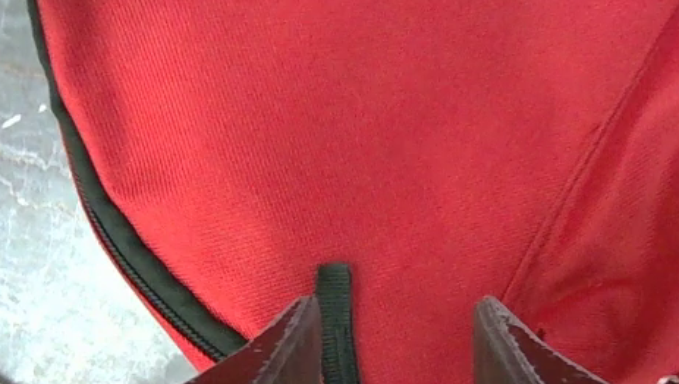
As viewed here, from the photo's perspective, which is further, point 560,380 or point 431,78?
point 431,78

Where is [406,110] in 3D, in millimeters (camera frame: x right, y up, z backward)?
(20, 23, -185)

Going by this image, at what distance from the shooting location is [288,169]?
0.580 ft

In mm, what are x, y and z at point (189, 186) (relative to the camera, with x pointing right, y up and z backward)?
(-39, 1, -175)

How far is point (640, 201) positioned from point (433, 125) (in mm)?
65

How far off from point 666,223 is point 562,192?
32 mm

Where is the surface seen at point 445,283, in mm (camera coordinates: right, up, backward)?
(32, -27, -185)

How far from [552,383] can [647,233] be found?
0.108 metres

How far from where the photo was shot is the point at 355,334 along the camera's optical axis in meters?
0.179

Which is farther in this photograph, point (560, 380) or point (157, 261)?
point (157, 261)

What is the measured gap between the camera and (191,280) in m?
0.177

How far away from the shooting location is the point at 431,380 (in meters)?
0.182

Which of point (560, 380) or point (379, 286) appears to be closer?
point (560, 380)

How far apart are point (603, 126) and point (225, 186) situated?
114 millimetres

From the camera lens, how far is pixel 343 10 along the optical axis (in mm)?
180

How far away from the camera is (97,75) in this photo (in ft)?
0.586

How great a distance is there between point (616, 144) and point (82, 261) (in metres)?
0.198

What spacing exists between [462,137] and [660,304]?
0.073m

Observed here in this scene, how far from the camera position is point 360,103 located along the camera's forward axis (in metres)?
0.182

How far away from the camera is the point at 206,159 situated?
0.572ft

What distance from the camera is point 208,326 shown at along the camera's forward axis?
177 mm
